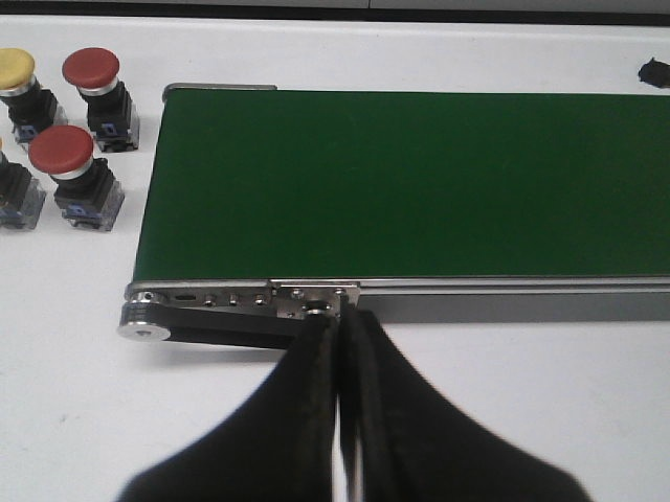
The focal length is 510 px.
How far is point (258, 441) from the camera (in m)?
0.07
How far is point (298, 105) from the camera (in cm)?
36.3
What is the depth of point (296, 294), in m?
0.30
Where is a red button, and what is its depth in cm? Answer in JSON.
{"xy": [89, 68], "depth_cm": 36.3}
